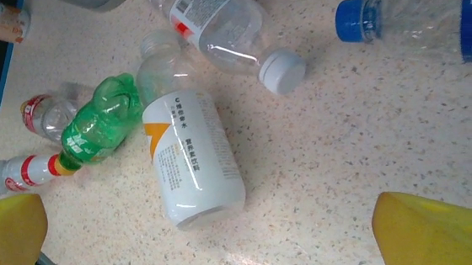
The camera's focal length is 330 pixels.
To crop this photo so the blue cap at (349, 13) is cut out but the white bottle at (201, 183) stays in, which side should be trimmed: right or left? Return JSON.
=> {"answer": "right"}
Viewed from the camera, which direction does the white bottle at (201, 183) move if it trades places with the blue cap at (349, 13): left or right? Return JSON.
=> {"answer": "right"}
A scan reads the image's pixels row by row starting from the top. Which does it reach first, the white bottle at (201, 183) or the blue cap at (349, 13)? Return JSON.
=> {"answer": "the blue cap"}
